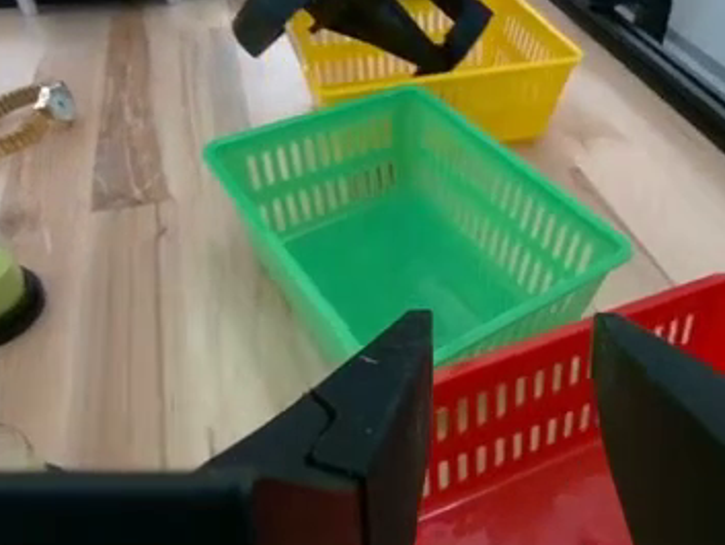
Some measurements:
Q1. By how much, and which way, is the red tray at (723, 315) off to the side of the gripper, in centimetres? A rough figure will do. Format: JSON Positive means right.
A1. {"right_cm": 9}

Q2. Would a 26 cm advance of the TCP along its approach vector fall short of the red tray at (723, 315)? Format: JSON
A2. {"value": false}

